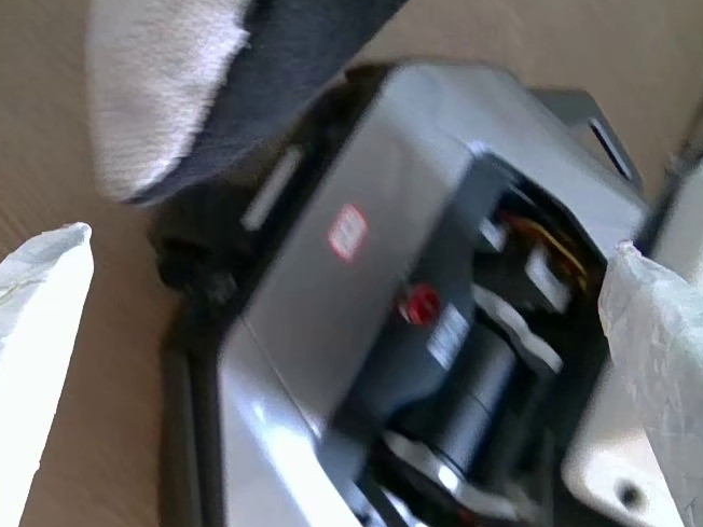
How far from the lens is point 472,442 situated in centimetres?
57.4

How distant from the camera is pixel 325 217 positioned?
45.5cm

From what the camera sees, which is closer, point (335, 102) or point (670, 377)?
point (670, 377)

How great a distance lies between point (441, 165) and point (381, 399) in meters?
0.17

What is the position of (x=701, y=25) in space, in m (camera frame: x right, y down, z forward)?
(0.634, -0.433, 1.345)

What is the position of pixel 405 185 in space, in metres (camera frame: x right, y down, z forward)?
(0.037, -0.054, 0.494)

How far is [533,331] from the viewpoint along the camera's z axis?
0.64m

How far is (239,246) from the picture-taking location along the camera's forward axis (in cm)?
45.8

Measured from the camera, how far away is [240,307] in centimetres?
42.5

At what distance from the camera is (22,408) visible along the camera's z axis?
3.77 inches

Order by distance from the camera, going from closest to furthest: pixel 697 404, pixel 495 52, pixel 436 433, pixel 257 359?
pixel 697 404
pixel 257 359
pixel 436 433
pixel 495 52

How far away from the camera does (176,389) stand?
1.454 ft

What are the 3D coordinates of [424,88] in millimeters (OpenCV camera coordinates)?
(50, -123, 503)

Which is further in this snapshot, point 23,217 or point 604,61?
point 604,61

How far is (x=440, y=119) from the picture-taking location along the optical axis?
51.4 centimetres

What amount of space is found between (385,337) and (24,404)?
39.7cm

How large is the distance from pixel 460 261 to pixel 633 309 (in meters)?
0.40

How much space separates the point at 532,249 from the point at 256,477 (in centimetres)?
33.0

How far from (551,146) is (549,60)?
1.561ft

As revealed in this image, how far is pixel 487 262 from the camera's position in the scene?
609 millimetres

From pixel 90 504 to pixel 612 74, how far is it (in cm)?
98.4

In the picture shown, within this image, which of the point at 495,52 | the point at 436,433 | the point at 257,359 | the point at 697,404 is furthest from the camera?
the point at 495,52
